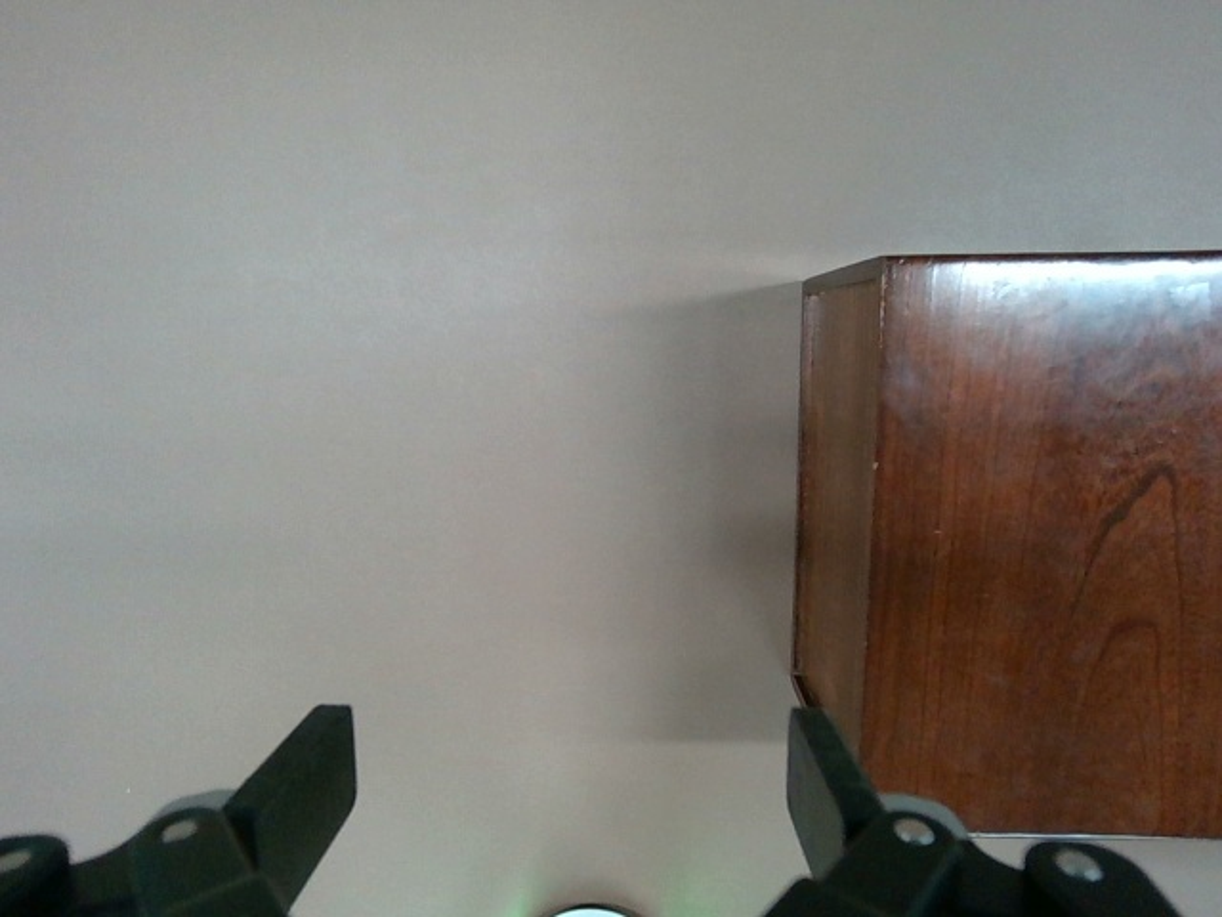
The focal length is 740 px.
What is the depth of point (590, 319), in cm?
60.9
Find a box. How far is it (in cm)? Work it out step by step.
Location: (1033, 556)
Endpoints: (1007, 256), (1007, 830)
Apparent span = 830 - 256 = 574 px
Physical span: about 33.7 cm
Depth = focal length * physical span / apparent span = 740 * 33.7 / 574 = 43.4 cm
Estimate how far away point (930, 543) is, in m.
0.415
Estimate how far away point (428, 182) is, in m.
0.595
